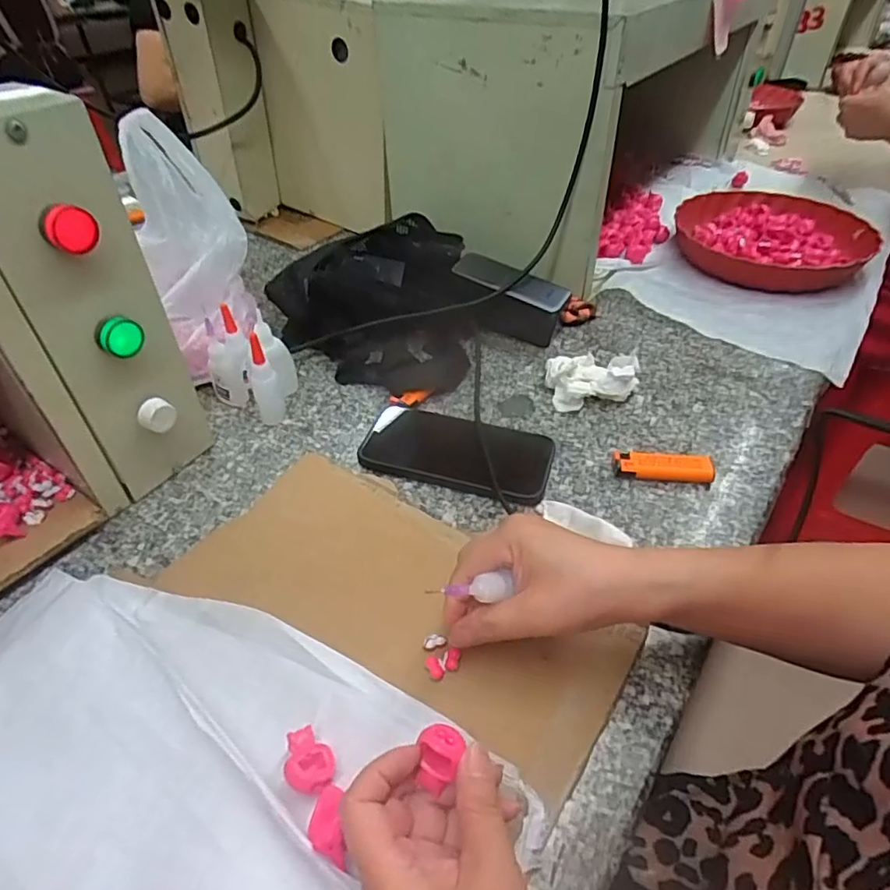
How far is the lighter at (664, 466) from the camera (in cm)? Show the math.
Edges: (613, 463), (715, 471)
Physical size ≈ 8.8 cm
Size in the image = √((715 - 613)² + (471 - 463)²) = 102 px
Focal length ≈ 580 px
Depth = focal length · physical size / size in the image = 580 · 8.8 / 102 = 50.0 cm
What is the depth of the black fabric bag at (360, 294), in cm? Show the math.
Edges: (265, 294), (466, 294)
Physical size ≈ 22.1 cm
Size in the image = 466 - 265 = 201 px
Depth = focal length · physical size / size in the image = 580 · 22.1 / 201 = 63.8 cm
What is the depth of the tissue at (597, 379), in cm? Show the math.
Edges: (545, 386), (638, 377)
Physical size ≈ 9.2 cm
Size in the image = √((638 - 545)² + (386 - 377)²) = 93 px
Depth = focal length · physical size / size in the image = 580 · 9.2 / 93 = 57.4 cm
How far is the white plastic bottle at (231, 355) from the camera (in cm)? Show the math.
Edges: (226, 303), (228, 405)
Physical size ≈ 10.0 cm
Size in the image = √((228 - 226)² + (405 - 303)²) = 102 px
Depth = focal length · physical size / size in the image = 580 · 10.0 / 102 = 56.9 cm
